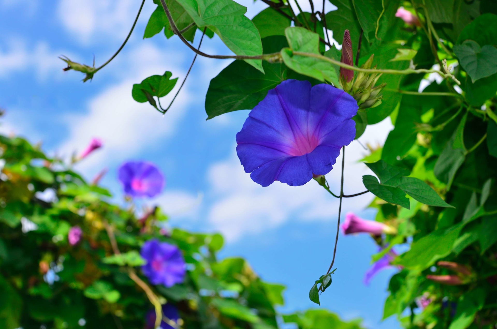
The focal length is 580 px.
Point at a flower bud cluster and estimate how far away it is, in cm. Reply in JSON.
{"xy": [366, 87], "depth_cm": 35.7}
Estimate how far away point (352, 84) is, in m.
0.36
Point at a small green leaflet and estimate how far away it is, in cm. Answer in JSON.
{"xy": [400, 186], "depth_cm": 37.1}
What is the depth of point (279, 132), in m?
0.36
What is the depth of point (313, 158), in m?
0.34
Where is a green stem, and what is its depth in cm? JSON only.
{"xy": [377, 70], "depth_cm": 33.3}
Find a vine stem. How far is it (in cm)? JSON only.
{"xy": [339, 211], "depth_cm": 36.5}
